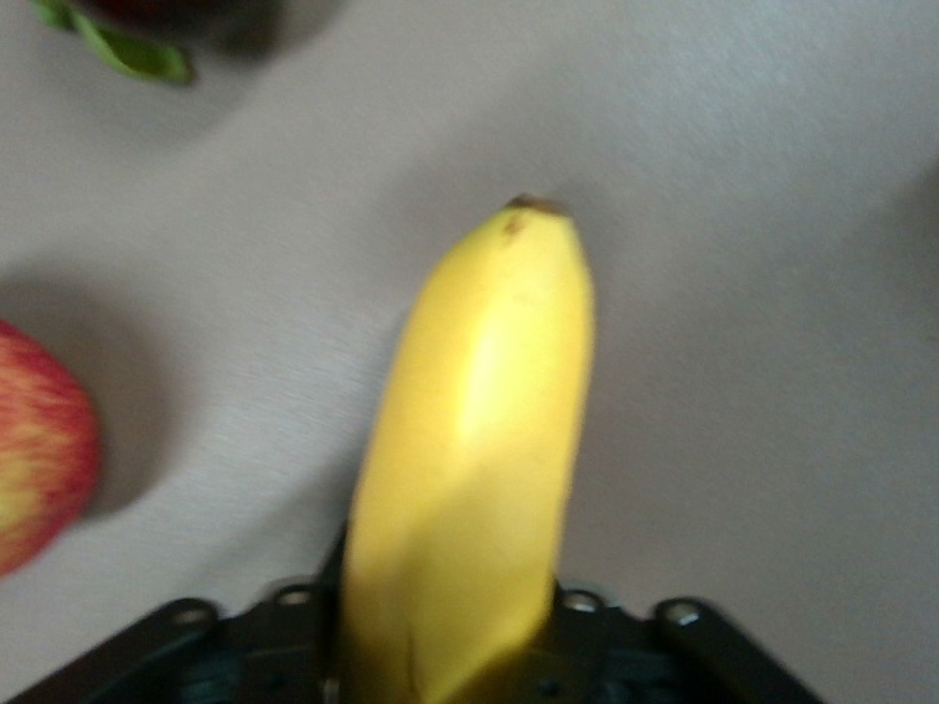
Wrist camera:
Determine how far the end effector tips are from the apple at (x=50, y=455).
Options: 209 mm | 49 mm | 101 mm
101 mm
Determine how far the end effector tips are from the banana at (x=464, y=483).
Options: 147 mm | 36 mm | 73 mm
73 mm
